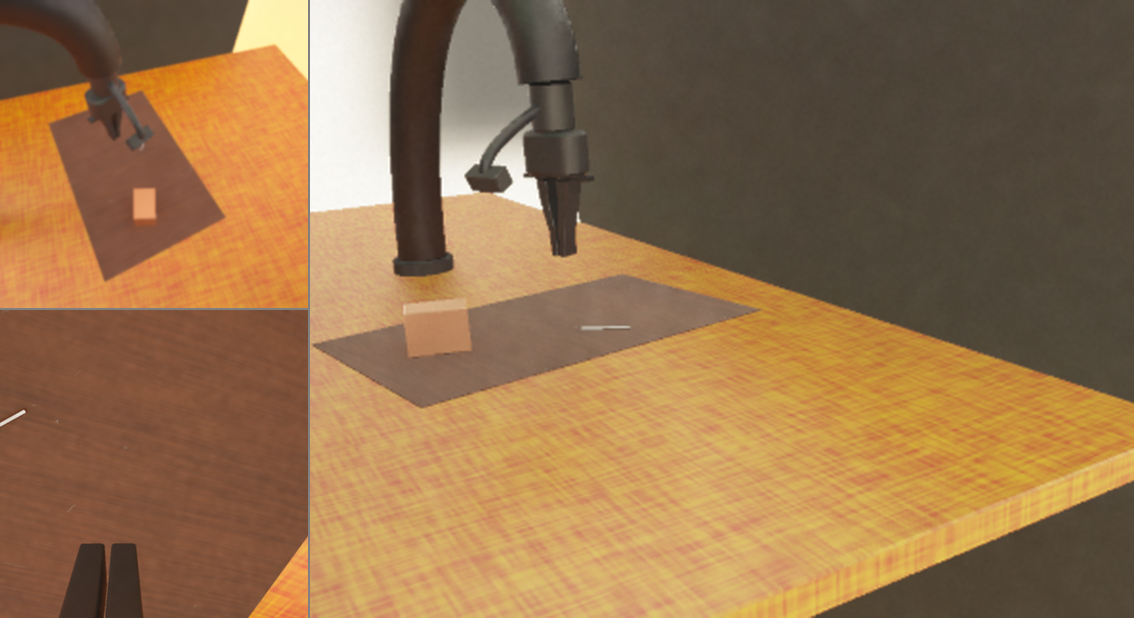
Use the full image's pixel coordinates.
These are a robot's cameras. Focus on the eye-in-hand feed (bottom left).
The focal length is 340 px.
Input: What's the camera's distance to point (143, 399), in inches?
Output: 7.1 in
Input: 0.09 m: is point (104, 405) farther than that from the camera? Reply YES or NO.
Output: YES
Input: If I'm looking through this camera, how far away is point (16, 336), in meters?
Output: 0.160 m
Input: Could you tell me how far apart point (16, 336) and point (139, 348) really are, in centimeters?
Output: 6.0 cm
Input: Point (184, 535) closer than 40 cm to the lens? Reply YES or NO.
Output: YES
